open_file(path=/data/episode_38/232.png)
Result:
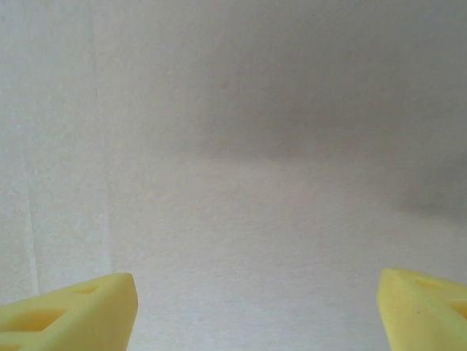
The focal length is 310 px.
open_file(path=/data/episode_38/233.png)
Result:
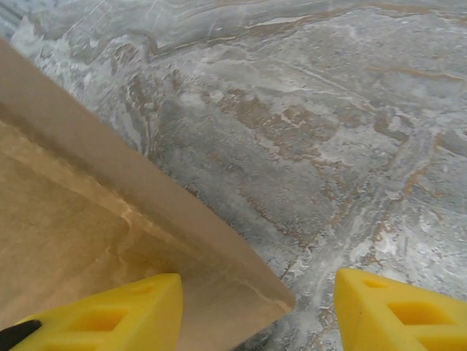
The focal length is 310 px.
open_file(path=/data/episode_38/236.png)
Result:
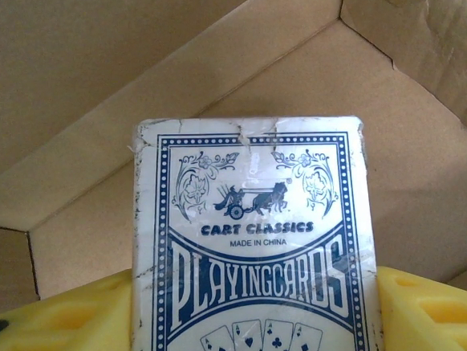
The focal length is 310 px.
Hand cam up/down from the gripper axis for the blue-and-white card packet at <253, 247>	up
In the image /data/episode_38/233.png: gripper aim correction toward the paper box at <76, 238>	0.049 m left and 0.019 m up
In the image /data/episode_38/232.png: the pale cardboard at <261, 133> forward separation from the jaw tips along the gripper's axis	0.057 m
